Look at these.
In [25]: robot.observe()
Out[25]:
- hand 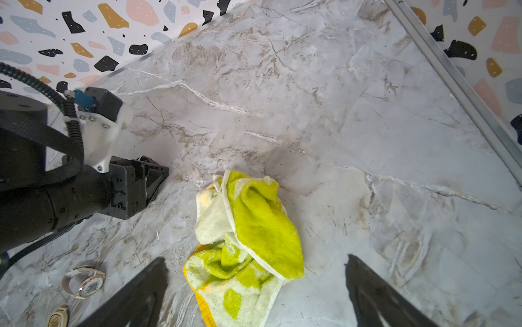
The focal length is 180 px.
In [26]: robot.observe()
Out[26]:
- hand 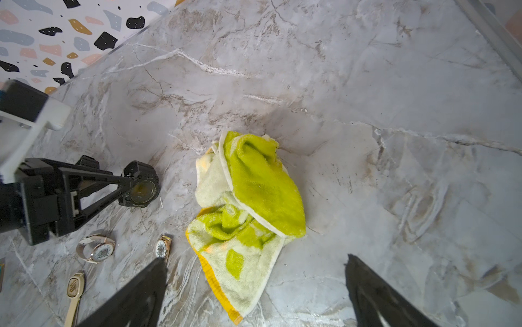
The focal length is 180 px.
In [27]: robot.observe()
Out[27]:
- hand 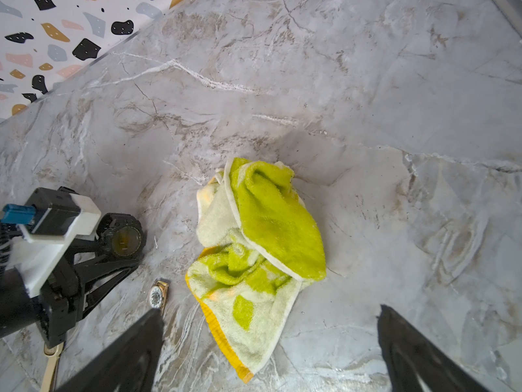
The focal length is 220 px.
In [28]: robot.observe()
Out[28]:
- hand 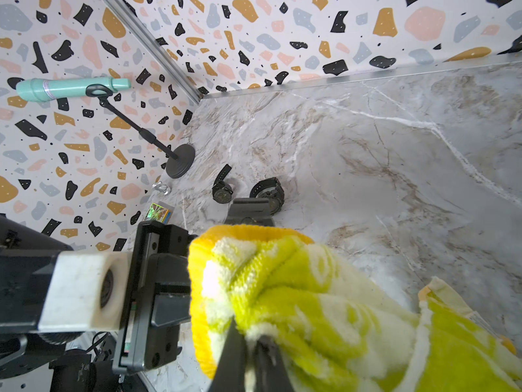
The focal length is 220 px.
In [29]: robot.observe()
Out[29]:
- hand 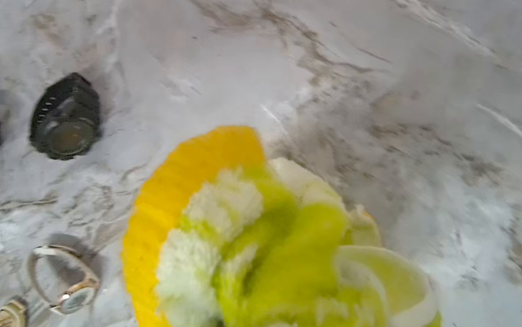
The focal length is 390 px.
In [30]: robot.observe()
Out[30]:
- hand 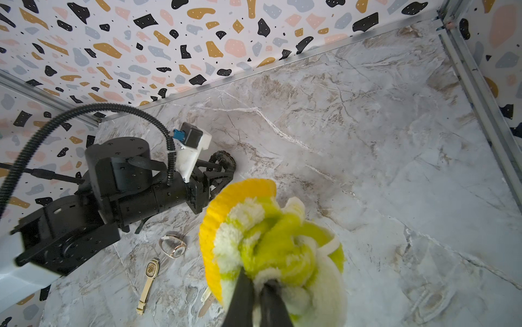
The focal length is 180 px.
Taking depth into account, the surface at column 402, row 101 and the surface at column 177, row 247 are 22.3in apart.
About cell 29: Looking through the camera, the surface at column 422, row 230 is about 11.0in away.
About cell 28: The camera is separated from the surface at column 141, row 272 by 6.6in.
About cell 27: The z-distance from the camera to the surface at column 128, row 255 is 12.1in.
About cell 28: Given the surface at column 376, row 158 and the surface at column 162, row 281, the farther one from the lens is the surface at column 376, row 158.
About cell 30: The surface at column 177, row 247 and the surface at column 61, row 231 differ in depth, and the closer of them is the surface at column 61, row 231.
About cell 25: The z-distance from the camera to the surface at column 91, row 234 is 13.7in.
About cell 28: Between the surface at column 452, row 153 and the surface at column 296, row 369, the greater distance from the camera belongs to the surface at column 452, row 153.
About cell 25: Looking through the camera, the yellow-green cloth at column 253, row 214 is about 8.6in away.
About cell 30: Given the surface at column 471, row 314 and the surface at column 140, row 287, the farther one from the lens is the surface at column 140, row 287.
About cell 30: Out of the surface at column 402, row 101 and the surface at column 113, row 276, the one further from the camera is the surface at column 113, row 276.
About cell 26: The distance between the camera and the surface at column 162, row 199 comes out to 12.4in.
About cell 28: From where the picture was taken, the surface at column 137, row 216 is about 29.8in away.
